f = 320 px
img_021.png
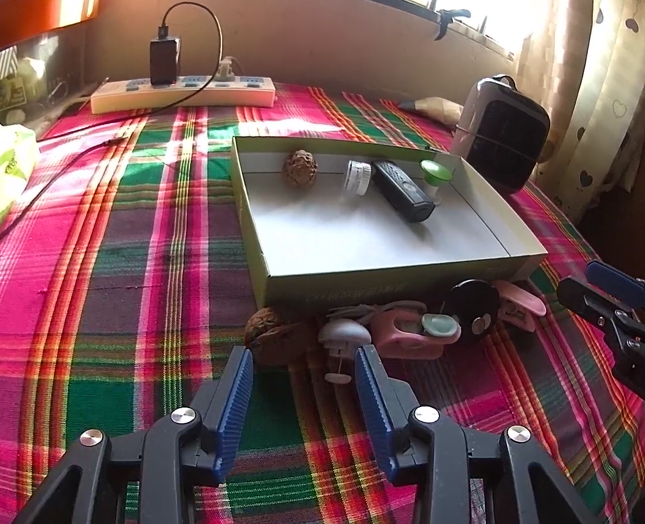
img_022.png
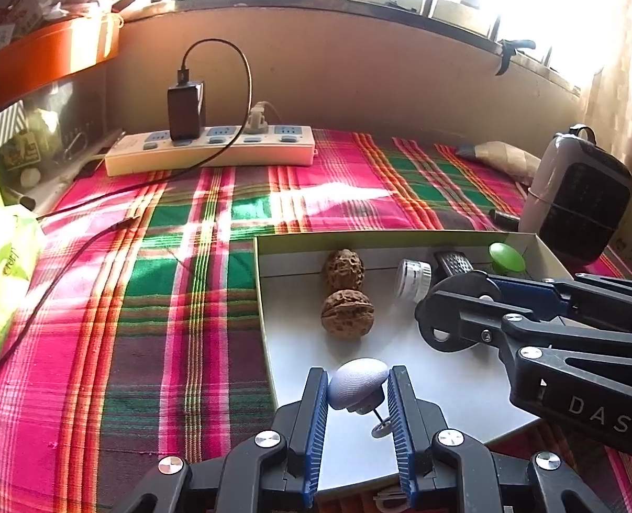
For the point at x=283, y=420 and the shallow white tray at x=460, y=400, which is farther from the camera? The shallow white tray at x=460, y=400.
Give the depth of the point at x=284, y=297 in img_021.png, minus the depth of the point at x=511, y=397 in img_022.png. 6.9 cm.
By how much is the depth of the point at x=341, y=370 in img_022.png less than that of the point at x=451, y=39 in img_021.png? 40.4 cm.
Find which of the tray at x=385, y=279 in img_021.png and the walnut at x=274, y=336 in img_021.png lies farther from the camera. The tray.
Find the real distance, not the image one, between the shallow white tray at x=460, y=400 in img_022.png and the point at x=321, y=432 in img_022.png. About 10.7 cm.
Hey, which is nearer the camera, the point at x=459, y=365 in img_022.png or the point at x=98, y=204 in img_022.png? The point at x=459, y=365 in img_022.png.
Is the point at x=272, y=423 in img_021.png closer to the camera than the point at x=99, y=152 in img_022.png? Yes.
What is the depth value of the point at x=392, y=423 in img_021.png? About 7.4 cm.
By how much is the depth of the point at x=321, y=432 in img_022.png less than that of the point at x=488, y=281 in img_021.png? 12.4 cm.
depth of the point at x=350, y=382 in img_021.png About 14.9 cm.
